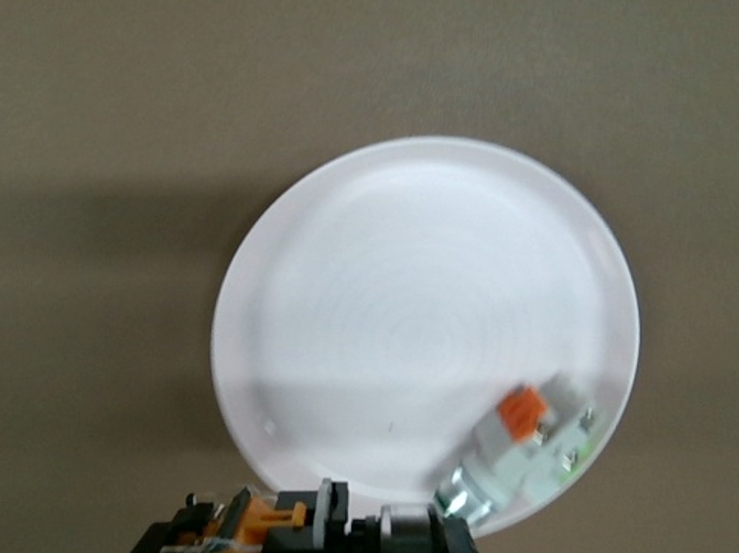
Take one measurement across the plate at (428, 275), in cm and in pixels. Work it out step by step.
Actual span ≈ 18.1 cm
Edge pixels: (211, 367), (627, 269)
Apparent span = sqrt((627 - 211)^2 + (367 - 269)^2) = 427 px
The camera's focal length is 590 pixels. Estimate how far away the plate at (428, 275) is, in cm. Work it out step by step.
Distance = focal length * actual span / apparent span = 590 * 18.1 / 427 = 25.0 cm
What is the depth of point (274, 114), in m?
0.246
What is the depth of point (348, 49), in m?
0.239
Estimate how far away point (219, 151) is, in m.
0.250
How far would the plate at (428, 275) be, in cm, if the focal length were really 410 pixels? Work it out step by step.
Distance = focal length * actual span / apparent span = 410 * 18.1 / 427 = 17.4 cm
